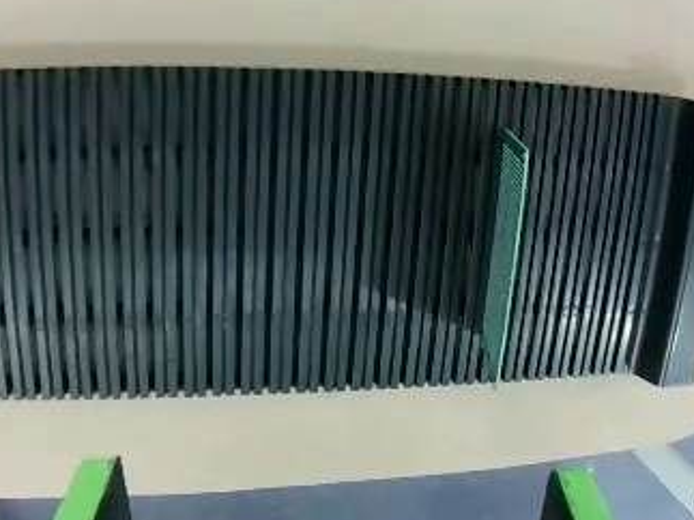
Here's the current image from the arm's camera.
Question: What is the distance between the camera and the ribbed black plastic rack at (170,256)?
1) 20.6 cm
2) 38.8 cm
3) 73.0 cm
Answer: 2

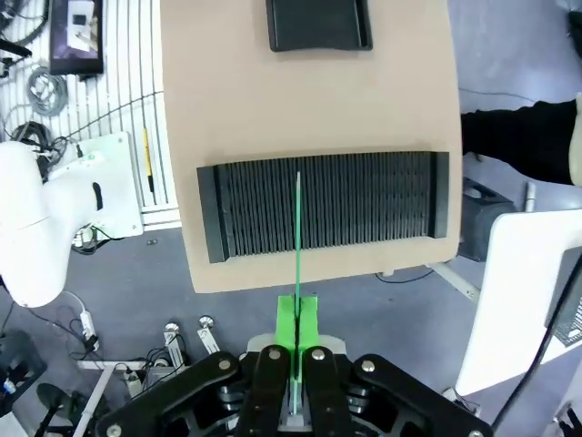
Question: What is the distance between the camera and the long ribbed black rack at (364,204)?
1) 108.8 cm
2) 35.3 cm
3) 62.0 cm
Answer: 3

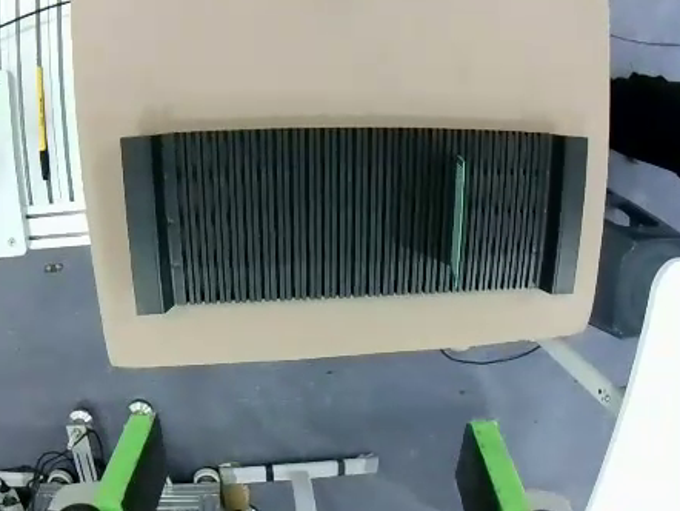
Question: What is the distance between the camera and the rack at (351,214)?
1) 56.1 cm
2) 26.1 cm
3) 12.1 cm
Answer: 1

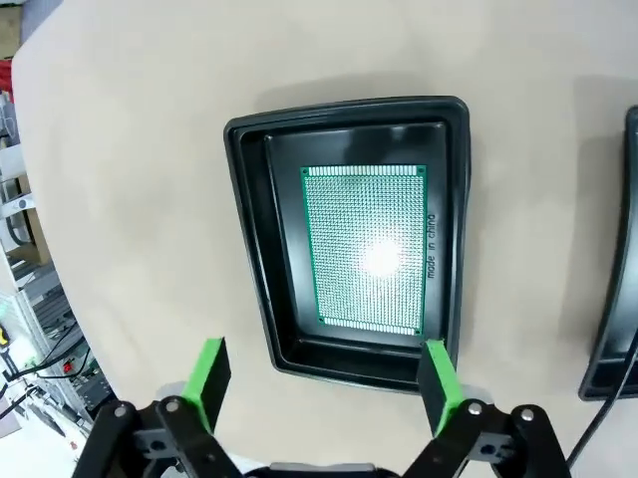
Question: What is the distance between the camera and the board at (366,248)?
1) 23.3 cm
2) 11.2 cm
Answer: 1

